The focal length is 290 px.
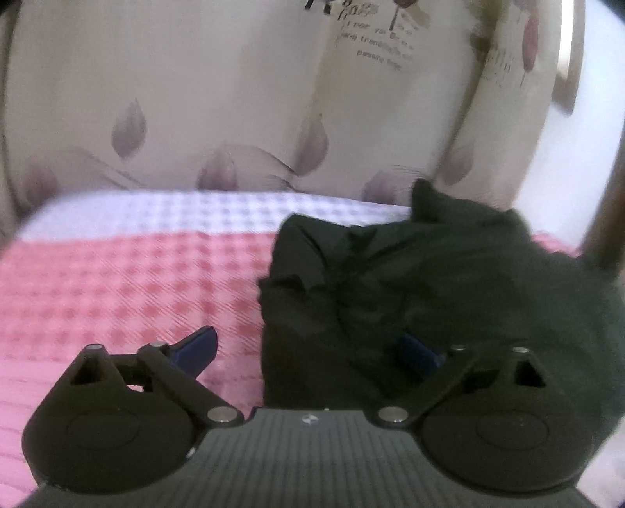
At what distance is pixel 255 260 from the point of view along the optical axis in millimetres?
294

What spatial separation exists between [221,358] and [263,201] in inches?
10.08

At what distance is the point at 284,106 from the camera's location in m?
0.35

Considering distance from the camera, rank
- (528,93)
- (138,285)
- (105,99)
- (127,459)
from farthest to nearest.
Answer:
(528,93) → (105,99) → (138,285) → (127,459)

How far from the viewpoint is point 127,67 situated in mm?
259

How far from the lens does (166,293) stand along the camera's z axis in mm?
228

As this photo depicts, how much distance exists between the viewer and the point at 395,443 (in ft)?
0.17

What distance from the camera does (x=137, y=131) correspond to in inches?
12.77

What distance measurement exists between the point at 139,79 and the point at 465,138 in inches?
19.51

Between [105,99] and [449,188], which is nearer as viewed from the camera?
[105,99]

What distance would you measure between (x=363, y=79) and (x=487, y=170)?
0.996ft

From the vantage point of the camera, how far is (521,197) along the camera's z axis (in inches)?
21.40

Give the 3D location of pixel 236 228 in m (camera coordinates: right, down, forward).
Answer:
(-0.086, -0.038, 0.333)

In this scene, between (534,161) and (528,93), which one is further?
(534,161)

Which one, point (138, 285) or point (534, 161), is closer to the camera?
point (138, 285)

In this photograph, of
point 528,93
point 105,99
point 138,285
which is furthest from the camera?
point 528,93

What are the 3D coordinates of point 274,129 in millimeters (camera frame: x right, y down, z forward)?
(-48, -179, 369)

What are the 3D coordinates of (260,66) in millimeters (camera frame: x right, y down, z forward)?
(-63, -249, 312)

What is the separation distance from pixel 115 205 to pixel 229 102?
207mm

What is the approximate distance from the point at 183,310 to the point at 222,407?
173mm

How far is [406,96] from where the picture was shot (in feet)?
1.15

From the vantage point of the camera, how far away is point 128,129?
31.7 centimetres

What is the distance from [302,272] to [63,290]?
0.22m
